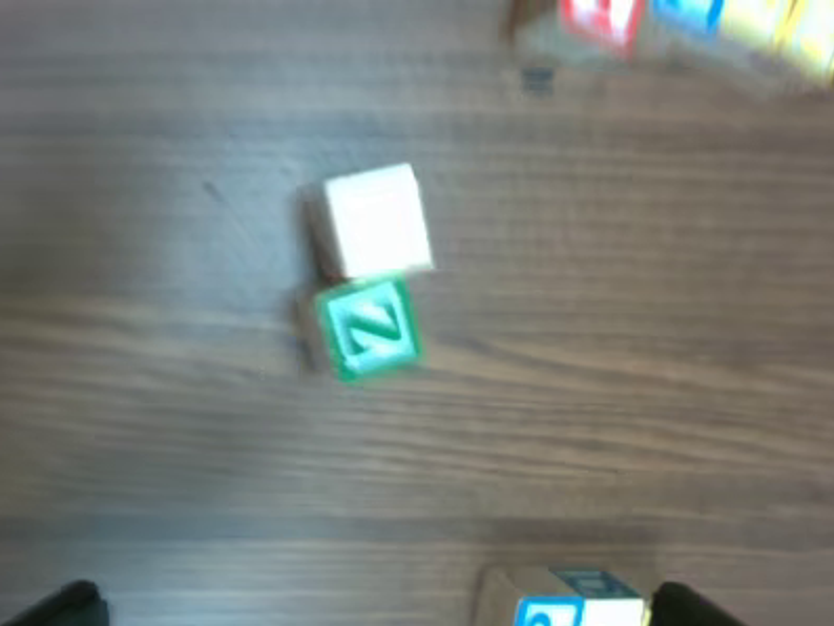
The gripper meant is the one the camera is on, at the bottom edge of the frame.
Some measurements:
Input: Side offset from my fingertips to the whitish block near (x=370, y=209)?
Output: right 2mm
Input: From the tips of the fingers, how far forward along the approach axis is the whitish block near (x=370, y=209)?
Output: 148mm
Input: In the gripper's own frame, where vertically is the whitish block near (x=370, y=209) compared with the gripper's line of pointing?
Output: up 25mm
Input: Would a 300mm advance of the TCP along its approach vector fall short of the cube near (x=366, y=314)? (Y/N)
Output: N
